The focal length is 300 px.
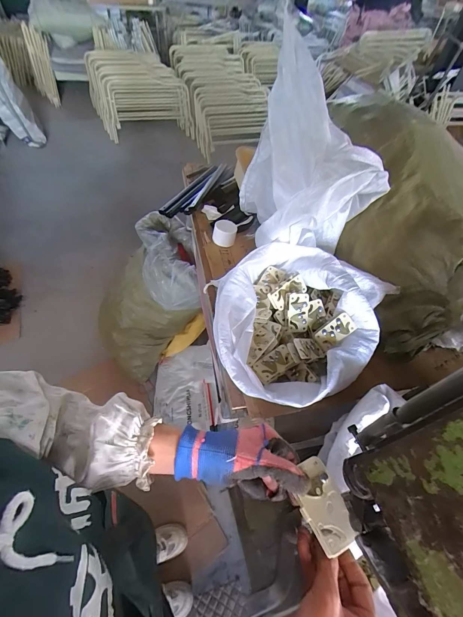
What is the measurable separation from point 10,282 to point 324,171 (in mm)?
2042

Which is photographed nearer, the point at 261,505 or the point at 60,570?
the point at 60,570

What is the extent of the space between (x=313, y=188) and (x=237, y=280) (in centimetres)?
21.4

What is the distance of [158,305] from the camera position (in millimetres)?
1204

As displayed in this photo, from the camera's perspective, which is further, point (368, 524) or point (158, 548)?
point (158, 548)

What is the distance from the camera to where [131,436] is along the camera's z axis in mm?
336

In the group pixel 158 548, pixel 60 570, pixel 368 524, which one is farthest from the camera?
pixel 158 548

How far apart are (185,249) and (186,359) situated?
0.575m

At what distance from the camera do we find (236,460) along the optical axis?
12.27 inches

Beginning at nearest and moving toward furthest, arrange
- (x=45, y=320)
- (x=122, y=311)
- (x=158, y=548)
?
(x=158, y=548) → (x=122, y=311) → (x=45, y=320)

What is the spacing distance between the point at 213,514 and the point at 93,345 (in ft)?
3.785

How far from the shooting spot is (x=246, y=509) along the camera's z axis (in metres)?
1.143

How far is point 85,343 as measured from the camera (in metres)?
1.806

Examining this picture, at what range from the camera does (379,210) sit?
704 millimetres

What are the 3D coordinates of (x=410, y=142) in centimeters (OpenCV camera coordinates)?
(44.7, -41.4, 73.8)

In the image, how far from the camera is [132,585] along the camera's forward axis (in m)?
0.387

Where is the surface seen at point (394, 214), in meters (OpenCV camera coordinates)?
(0.386, -0.222, 0.702)

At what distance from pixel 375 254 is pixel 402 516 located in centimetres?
61.3

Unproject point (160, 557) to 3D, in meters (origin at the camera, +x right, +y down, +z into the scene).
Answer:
(-0.247, 0.869, 1.034)

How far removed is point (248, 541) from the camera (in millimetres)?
1085

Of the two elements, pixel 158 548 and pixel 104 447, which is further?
pixel 158 548

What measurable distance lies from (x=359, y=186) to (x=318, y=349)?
309mm

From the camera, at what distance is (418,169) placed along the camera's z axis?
28.15 inches
